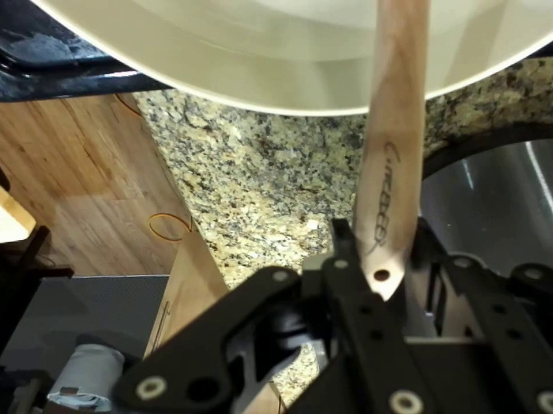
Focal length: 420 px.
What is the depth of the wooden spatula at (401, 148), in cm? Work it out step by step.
Physical size ≈ 2.0 cm
Opposite edges: (364, 145), (422, 151)
Apparent size = √((422 - 364)² + (151 - 145)²) = 58 px
Distance = focal length · physical size / apparent size = 420 · 2.0 / 58 = 14.5 cm
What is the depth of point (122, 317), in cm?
265.1
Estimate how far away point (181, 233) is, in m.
1.95
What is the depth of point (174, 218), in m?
1.88
